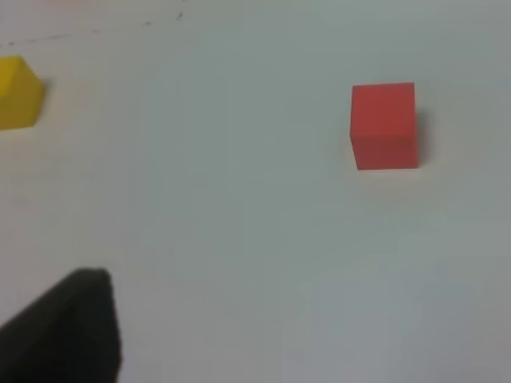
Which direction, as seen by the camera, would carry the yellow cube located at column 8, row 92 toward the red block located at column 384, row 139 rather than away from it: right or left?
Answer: right
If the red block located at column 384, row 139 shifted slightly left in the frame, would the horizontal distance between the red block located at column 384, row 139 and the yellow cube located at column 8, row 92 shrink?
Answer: yes
